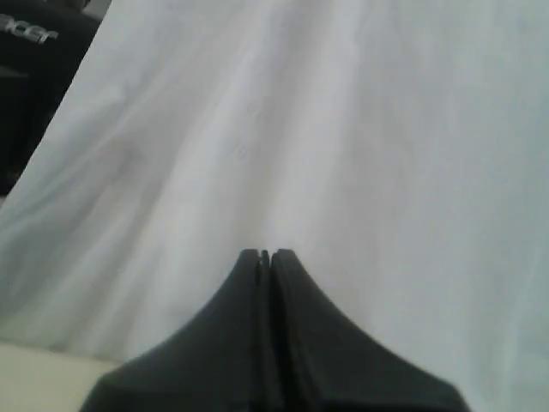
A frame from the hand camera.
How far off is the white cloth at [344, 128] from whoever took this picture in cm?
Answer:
65.6 centimeters
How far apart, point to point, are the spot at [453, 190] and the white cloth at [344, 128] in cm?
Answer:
21.5 centimeters
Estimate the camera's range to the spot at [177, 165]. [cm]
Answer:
60.2 centimeters
